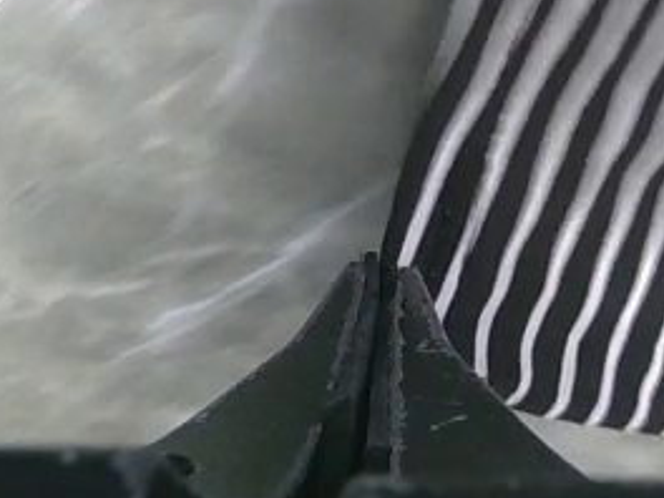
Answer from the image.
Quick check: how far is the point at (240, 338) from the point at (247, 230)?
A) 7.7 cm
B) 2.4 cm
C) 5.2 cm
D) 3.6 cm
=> B
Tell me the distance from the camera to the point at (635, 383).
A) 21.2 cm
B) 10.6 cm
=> A
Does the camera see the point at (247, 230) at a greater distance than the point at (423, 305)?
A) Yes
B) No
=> A
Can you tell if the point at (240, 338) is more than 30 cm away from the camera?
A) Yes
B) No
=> B
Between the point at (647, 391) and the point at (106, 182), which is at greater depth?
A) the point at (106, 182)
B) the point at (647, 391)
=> B
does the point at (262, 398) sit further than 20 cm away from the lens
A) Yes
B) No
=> B
